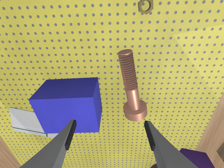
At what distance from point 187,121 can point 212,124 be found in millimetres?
41

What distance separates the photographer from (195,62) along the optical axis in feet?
0.516

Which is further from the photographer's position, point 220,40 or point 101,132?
point 101,132

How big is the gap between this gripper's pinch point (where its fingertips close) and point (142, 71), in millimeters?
74

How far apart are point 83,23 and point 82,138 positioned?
0.615 ft

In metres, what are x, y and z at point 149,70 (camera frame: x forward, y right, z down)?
(0.165, 0.046, -0.016)

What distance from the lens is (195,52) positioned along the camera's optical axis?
0.151m

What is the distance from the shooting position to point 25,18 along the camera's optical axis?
5.43 inches

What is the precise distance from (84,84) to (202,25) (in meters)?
0.140

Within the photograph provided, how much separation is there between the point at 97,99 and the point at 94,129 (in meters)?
0.036

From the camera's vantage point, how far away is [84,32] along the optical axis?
14.4 centimetres

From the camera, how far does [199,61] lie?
157 mm

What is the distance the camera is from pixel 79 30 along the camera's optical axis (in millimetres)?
143

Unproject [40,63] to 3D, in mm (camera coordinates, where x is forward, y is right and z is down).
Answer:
(164, -88, -25)

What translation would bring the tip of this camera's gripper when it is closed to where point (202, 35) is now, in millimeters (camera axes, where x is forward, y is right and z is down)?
(8, 97, -90)

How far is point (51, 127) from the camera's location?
160 mm

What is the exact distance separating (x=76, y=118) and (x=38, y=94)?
4.9 centimetres

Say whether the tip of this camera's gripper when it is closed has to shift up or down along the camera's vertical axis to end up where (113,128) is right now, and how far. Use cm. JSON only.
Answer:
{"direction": "down", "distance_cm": 3.5}

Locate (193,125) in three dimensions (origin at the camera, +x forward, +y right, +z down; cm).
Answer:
(21.1, 12.8, 6.5)

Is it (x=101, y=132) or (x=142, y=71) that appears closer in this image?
(x=142, y=71)

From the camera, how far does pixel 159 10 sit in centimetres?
13.1

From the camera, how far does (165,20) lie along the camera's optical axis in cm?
13.5

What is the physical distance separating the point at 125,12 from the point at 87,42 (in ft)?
0.162

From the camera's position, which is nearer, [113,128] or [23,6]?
[23,6]

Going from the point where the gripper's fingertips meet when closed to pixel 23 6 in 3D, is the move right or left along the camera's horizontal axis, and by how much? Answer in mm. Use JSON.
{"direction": "left", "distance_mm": 86}
